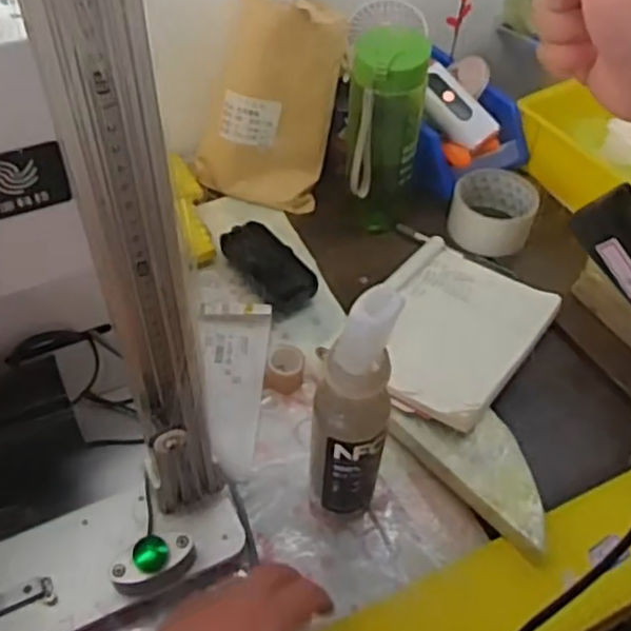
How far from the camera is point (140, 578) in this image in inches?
18.70

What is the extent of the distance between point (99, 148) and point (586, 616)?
434 mm

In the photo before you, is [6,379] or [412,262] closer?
[6,379]

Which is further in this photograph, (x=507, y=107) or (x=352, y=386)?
(x=507, y=107)

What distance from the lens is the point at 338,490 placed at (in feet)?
1.680

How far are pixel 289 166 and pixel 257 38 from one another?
5.14 inches

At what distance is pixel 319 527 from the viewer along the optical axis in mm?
548

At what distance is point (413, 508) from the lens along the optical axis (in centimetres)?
56.1

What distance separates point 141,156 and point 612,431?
47.4cm

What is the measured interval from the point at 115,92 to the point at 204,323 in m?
0.394

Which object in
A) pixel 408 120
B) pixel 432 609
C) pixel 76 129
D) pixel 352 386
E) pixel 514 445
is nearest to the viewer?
pixel 76 129

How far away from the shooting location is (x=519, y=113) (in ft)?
2.594

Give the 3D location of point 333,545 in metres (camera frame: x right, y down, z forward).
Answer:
(0.014, 0.175, 0.542)

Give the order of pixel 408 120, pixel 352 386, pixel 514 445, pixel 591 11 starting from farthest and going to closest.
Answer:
1. pixel 408 120
2. pixel 514 445
3. pixel 352 386
4. pixel 591 11

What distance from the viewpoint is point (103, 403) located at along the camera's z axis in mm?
577

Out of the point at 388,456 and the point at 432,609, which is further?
the point at 388,456

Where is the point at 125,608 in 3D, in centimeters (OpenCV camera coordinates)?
(-13.2, 20.4, 49.5)

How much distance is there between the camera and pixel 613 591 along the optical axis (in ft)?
1.634

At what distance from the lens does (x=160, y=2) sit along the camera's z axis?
0.729 meters

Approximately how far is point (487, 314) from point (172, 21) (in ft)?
1.434

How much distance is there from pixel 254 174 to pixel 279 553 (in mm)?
400

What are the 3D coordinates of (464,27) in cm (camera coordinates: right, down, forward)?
(16.2, -31.4, 78.9)

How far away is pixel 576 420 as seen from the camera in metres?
0.610
